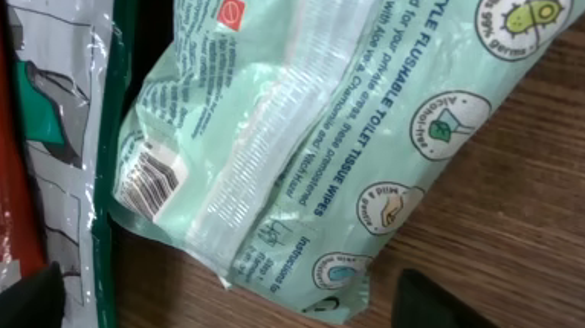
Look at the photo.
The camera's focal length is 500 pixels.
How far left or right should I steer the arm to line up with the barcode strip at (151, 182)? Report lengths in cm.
1.8 centimeters to the left
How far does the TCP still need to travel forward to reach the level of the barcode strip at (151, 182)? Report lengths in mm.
28 millimeters
